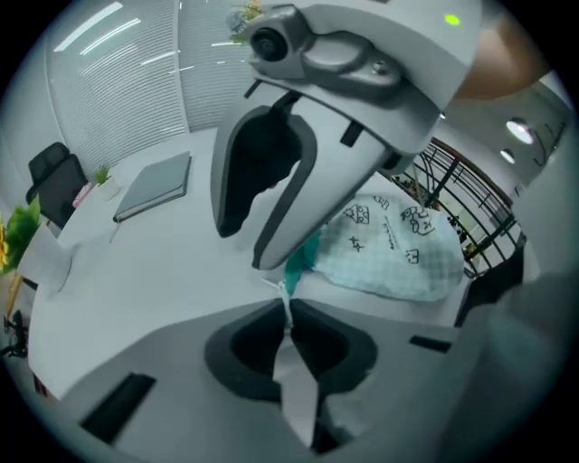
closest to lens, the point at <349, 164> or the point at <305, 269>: the point at <349, 164>
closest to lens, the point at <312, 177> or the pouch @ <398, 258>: the point at <312, 177>
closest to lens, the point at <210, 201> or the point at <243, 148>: the point at <243, 148>
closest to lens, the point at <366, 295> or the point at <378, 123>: the point at <378, 123>
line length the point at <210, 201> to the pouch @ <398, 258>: 0.246 metres
